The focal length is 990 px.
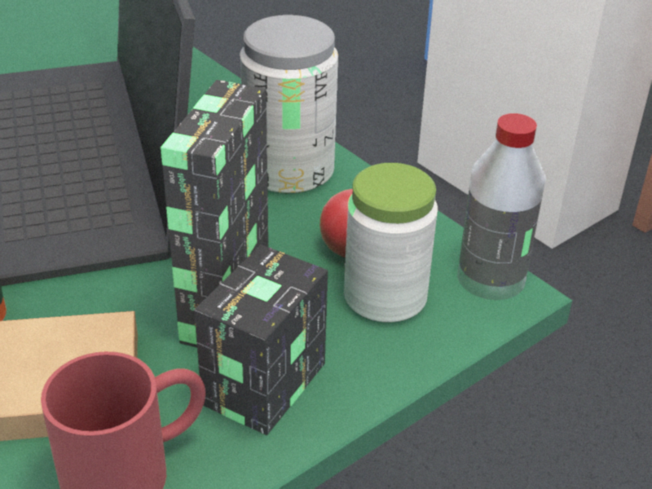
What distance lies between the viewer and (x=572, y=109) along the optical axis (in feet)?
6.258

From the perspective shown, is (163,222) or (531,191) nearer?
(531,191)

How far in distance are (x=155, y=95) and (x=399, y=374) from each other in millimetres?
330

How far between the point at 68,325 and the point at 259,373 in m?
0.176

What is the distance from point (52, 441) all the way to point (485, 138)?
1.634m

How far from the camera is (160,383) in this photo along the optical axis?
0.648 meters

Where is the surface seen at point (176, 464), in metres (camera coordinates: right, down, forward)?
(-0.104, 0.153, 0.689)

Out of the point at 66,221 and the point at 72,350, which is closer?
the point at 72,350

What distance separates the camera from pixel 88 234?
86.9 cm

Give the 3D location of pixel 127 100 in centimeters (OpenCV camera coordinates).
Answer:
(-21.1, -15.3, 105.0)

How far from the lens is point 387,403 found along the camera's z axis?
2.423ft

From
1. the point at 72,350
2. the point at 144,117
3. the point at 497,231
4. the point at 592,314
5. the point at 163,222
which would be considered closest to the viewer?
the point at 72,350

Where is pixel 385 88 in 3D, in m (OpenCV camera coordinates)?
(0.159, -0.415, 2.627)

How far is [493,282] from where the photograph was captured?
0.820m

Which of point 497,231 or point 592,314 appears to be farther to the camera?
point 592,314

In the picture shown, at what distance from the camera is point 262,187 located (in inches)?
30.50

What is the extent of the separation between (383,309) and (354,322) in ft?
0.097

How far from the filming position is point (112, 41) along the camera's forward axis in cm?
118.1

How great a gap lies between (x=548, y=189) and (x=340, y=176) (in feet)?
3.810

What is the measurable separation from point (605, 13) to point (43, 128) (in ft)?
3.748

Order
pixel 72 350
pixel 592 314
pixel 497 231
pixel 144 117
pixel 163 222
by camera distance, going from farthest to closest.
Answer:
pixel 592 314 → pixel 144 117 → pixel 163 222 → pixel 497 231 → pixel 72 350

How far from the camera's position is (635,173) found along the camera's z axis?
2.340 m

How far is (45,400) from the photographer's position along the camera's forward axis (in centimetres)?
61.8
